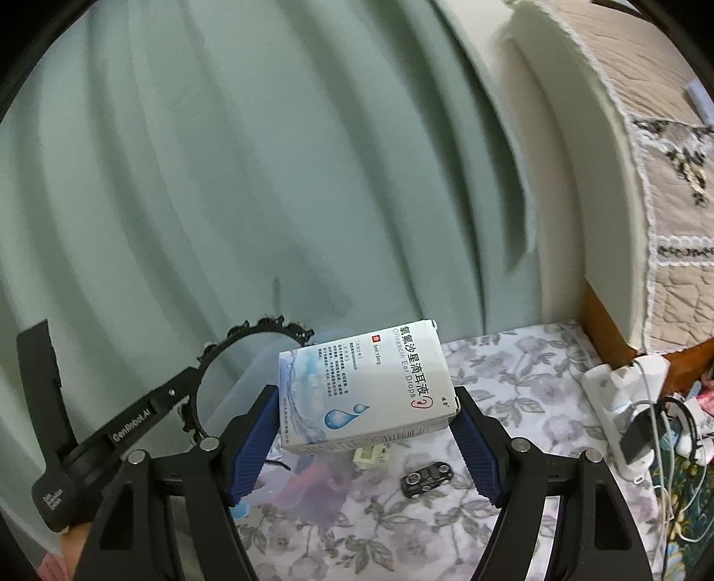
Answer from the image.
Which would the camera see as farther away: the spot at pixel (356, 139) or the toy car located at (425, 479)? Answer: spot at pixel (356, 139)
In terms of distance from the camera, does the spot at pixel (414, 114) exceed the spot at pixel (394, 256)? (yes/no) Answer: No
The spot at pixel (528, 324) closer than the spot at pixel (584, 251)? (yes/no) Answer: No
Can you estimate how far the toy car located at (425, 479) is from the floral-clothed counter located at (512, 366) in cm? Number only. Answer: 24.5
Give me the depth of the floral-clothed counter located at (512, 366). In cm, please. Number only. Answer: 41.1
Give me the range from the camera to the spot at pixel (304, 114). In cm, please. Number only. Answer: 32.7
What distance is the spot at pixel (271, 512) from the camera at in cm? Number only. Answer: 34.2
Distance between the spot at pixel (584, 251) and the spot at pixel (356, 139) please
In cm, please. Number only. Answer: 40.6
